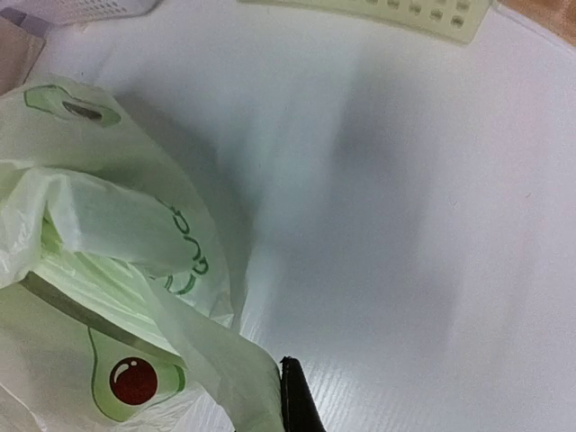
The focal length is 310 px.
Operator: distance from camera to point (369,225)?
Robot: About 16.8 centimeters.
Operator: Point (472,167): less than 40 centimeters from camera? Write 1 for yes and 0 for no.
Robot: 1
Operator: I'd like the distance from the camera to point (499,338).
Robot: About 13.9 centimeters.
Operator: Which object has the greater depth, point (328,97) or point (178,30)?
Robot: Point (178,30).
Operator: From this vantage point, how far off is point (350,145)?
Robot: About 17.8 centimeters.
Operator: How far is point (407,308) from where the picture was taken?
Robot: About 15.6 centimeters.
Operator: Say how far point (472,167) is from point (328,97).
Robot: About 9.9 centimeters.
